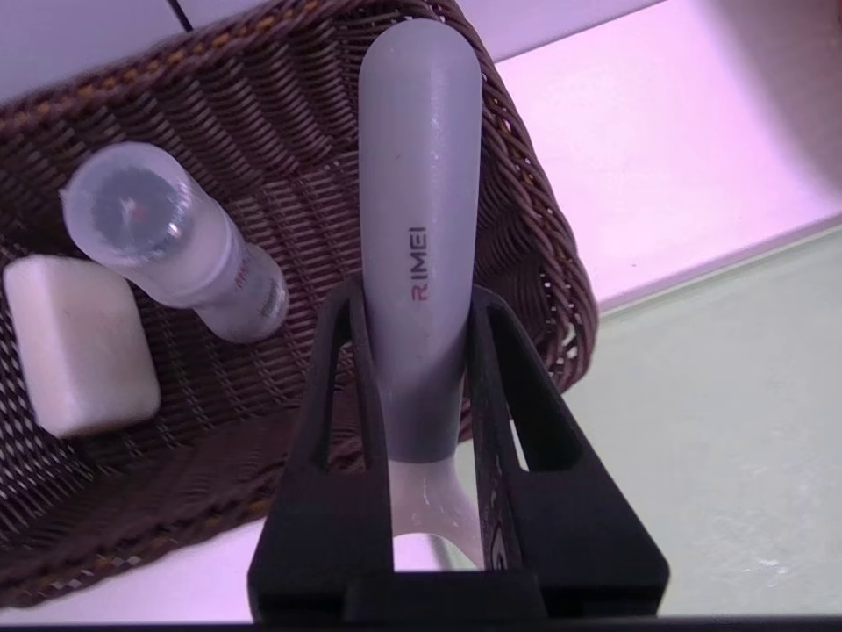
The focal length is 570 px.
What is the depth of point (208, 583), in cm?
30.6
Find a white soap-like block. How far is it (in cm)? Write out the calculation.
Pixel: (75, 342)
Edges: (62, 257), (102, 430)
Size in the image = √((102 - 62)² + (430 - 257)²) = 178 px
Real size ≈ 8.9 cm
Depth = focal length × real size / size in the image = 570 × 8.9 / 178 = 28.5 cm
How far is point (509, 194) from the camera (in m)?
0.229
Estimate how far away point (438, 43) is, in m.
0.121
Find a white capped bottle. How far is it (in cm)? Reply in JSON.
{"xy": [164, 236], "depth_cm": 16.6}
